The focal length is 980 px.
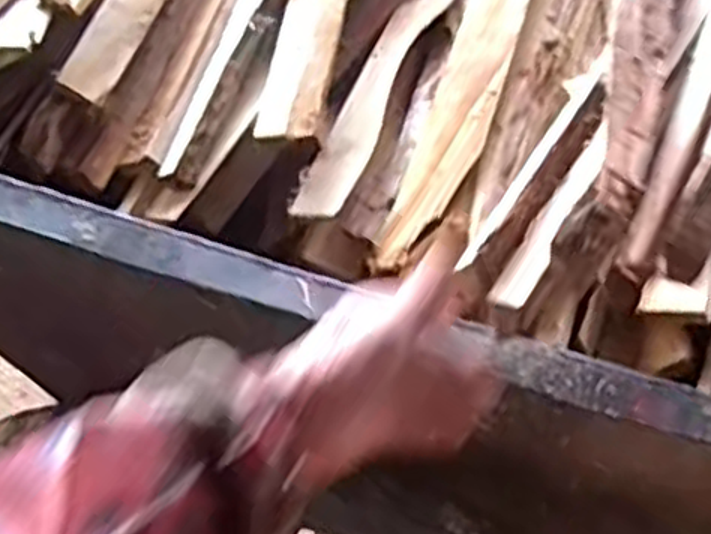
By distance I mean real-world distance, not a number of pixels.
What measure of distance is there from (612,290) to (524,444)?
145 mm

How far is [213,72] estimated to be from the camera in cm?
84.9

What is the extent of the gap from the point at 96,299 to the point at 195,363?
0.41 metres

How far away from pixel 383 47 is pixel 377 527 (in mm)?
442

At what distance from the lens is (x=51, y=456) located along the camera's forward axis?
1.258ft

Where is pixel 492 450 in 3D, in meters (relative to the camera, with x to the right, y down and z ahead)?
(0.111, 0.150, 0.803)

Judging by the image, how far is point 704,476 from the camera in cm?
81.6

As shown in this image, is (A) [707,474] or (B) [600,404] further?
(A) [707,474]

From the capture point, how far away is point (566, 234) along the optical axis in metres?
0.51

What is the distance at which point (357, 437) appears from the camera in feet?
1.60

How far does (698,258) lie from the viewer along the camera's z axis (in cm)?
52.3

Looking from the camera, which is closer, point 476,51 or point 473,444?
point 473,444

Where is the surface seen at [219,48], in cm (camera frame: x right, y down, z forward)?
(-12.0, -19.3, 86.5)

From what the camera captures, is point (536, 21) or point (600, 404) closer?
point (600, 404)

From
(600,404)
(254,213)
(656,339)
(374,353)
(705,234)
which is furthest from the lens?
(254,213)

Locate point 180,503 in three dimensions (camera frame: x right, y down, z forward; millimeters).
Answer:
(-71, 96, 392)

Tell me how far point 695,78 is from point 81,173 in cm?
47.4

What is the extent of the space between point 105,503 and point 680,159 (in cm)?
36.0

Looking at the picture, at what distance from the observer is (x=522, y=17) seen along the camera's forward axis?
935 mm

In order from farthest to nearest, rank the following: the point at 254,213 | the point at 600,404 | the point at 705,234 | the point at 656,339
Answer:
1. the point at 254,213
2. the point at 656,339
3. the point at 600,404
4. the point at 705,234

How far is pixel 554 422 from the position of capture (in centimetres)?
77.9

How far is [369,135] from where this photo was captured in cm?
85.3

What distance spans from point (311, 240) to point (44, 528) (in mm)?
486
